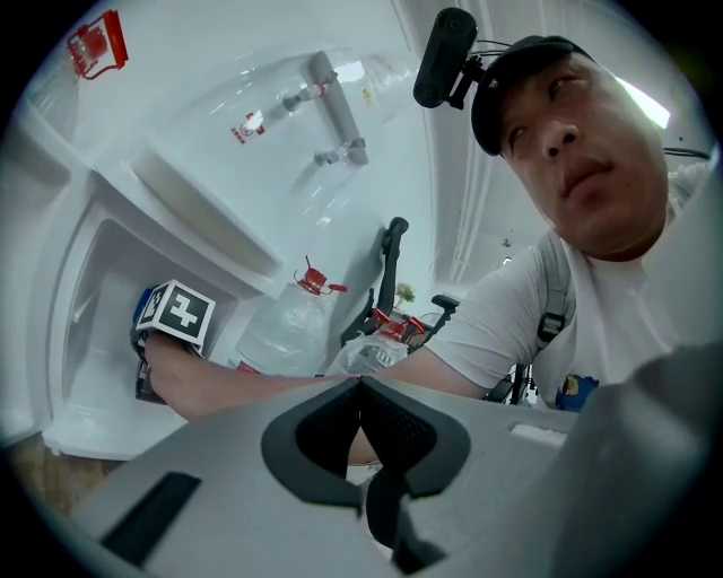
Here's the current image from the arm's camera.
Looking at this photo, what's the depth of the spot at (489,248)? 10.8ft
Okay, the spot at (238,292) versus the office chair at (389,271): which one's closer to the camera? The spot at (238,292)
What's the spatial distance between the spot at (489,248) and the office chair at (389,271)? 12.4ft
The spot at (359,216) is it farther from camera than the spot at (504,245)? Write 1 for yes and 0 for no. 0
Quick one: the spot at (461,263) nearer the lens than the spot at (419,221)? Write 1 for yes and 0 for no. 0
Could you estimate how far the spot at (434,164) is from the camera? 5.2ft
